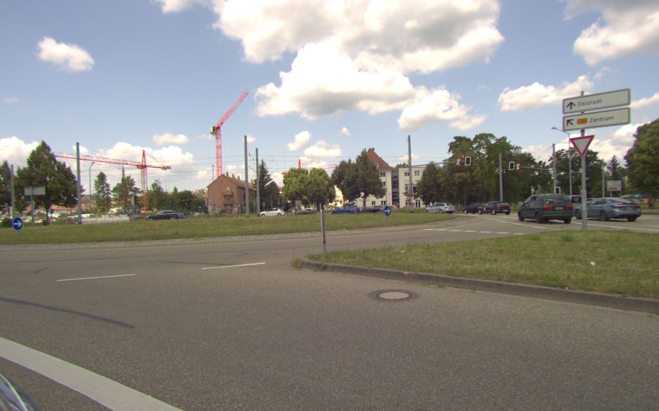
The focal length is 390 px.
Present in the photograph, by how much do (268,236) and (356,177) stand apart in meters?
58.1

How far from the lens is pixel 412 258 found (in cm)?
808

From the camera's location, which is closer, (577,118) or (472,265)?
(472,265)

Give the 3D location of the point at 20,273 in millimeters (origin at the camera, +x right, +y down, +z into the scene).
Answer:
(-7343, 1579, 9279)

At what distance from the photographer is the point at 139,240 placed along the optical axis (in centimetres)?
1645

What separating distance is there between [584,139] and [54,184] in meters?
79.2

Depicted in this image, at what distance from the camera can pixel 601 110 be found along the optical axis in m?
13.6

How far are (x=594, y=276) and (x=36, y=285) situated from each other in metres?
9.75

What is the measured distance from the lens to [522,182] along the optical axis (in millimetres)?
76306

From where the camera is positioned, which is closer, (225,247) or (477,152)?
(225,247)

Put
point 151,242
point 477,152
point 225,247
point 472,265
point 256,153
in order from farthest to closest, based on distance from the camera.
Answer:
point 477,152 > point 256,153 > point 151,242 > point 225,247 > point 472,265

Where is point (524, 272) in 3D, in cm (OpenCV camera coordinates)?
(308, 102, 616)

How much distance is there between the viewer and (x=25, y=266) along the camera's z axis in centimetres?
1072

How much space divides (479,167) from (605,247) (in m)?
57.9

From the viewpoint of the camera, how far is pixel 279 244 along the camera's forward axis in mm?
14152

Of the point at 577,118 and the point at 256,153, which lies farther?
the point at 256,153

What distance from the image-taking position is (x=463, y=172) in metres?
63.4

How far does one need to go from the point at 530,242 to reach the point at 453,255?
3385 mm

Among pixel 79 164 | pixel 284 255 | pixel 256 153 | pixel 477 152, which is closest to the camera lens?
pixel 284 255

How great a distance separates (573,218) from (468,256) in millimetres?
17155

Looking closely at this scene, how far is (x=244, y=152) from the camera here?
134 ft

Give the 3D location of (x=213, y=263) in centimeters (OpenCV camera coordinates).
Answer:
(-296, 143, 998)

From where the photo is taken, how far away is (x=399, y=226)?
69.0ft
